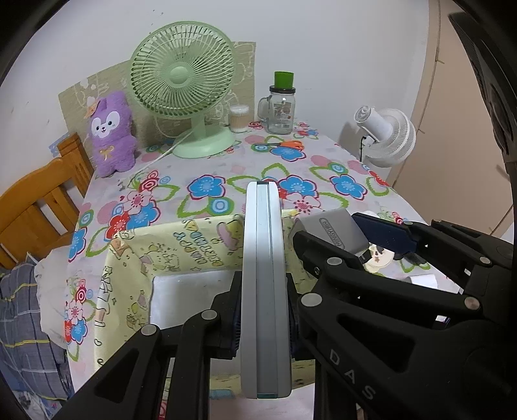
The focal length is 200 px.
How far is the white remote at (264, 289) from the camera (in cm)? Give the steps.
True size ~ 2.0 cm
Endpoints: (241, 290), (287, 289)
Size in pixels = sqrt((287 - 241)**2 + (290 - 289)**2) = 46 px
Distance from the camera = focal length * true size / size in pixels = 200 * 2.0 / 46 = 8.7 cm
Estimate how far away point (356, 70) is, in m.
0.561
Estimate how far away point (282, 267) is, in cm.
9.1
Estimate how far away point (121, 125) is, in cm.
35.3
